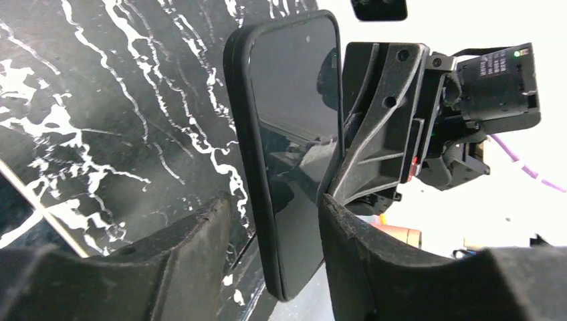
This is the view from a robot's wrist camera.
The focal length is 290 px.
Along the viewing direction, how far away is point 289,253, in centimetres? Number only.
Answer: 15.6
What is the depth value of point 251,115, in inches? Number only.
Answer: 4.3
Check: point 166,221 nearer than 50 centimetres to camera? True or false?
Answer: true
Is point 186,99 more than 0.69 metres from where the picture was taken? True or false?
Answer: false
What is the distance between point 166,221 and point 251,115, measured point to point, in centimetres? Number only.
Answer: 21.4
